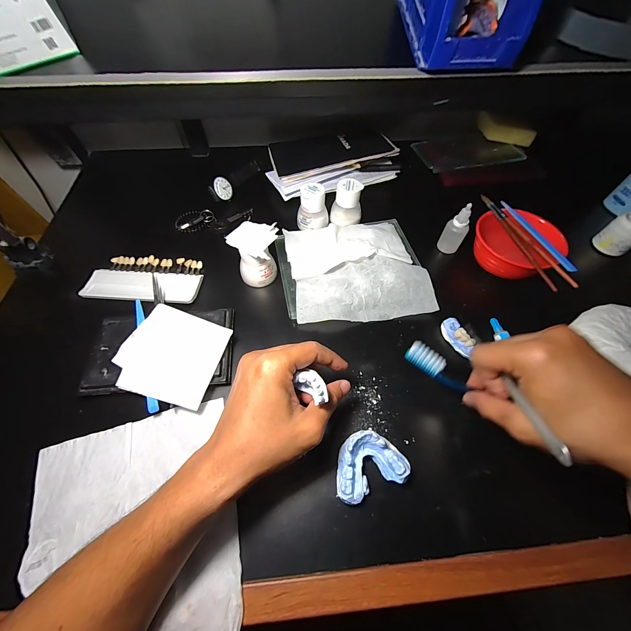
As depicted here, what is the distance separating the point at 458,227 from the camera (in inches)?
14.97

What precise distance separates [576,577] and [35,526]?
457mm

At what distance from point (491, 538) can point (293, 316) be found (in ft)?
0.95

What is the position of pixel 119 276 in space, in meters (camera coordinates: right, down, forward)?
(-0.271, -0.053, 0.375)

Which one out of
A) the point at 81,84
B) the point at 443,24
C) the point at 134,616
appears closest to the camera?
the point at 134,616

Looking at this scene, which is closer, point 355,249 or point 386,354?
point 386,354

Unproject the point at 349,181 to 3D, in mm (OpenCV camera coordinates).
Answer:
(51, -200, 405)

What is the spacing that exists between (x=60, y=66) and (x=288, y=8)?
0.32 metres

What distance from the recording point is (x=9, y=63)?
0.30 metres

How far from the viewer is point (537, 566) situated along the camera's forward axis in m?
0.22

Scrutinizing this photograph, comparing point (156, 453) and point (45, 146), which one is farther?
point (45, 146)

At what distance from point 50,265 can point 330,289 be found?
41.0 cm

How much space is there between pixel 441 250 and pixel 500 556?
360 millimetres

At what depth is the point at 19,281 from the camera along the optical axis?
1.246 ft

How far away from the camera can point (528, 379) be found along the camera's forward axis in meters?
0.20

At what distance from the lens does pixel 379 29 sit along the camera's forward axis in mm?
407

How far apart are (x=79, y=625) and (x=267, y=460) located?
13.5 cm

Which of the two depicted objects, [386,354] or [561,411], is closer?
[561,411]

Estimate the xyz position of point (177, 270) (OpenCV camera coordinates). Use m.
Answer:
(-0.198, -0.064, 0.389)

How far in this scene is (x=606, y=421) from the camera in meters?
0.17

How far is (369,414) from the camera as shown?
291mm

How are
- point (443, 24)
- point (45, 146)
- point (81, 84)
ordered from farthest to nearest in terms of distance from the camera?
point (45, 146) → point (81, 84) → point (443, 24)

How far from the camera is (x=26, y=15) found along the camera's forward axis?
0.28m
